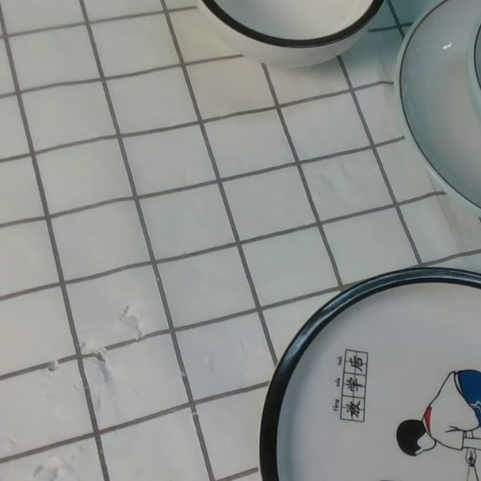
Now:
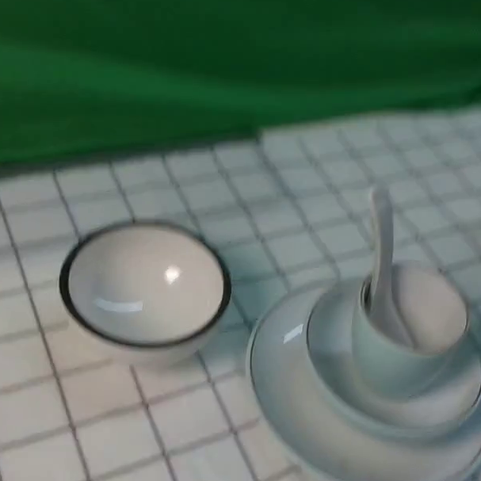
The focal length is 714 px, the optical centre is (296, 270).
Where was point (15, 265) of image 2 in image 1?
out of view
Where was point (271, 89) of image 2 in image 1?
out of view
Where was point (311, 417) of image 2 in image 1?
[463, 140]
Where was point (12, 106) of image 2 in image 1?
out of view
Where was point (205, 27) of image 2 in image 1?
out of view
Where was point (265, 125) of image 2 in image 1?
out of view
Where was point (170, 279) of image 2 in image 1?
out of view
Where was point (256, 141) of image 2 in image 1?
out of view
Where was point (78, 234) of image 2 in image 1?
out of view
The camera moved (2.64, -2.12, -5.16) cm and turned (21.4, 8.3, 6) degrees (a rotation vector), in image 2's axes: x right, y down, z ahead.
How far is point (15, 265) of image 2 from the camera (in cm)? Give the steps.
Same point in image 1: out of view, so can't triangulate
Depth ≈ 53.4 cm
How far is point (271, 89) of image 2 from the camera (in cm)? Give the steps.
Same point in image 1: out of view, so can't triangulate
Depth ≈ 68.9 cm
